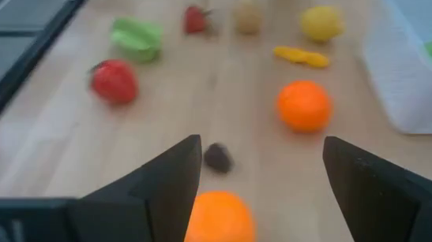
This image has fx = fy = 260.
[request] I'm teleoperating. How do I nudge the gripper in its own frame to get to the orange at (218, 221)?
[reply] You'd move 0.9 inches left, 2.7 inches down and 1.2 inches forward.
